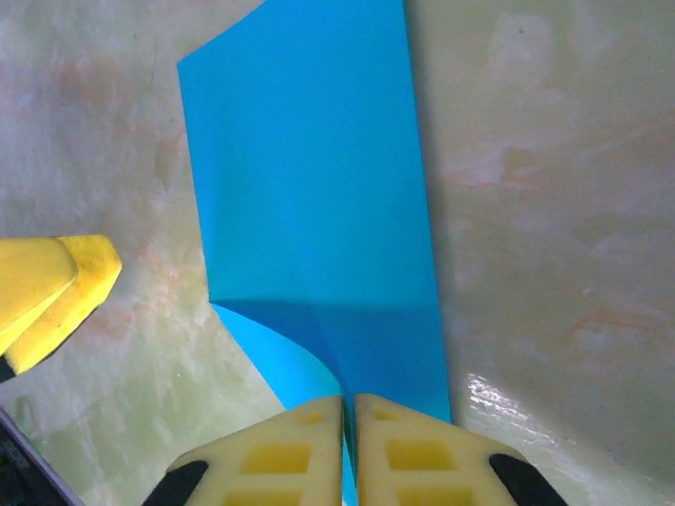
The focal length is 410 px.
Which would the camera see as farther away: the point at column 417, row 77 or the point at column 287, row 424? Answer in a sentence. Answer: When the point at column 417, row 77 and the point at column 287, row 424 are compared by camera distance, the farther is the point at column 417, row 77.
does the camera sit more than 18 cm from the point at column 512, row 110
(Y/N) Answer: N.
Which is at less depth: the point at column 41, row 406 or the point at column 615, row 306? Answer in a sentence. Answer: Between the point at column 41, row 406 and the point at column 615, row 306, the lens is nearest to the point at column 615, row 306.
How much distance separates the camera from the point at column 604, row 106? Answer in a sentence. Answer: From the lens, the point at column 604, row 106 is about 8.3 cm away.
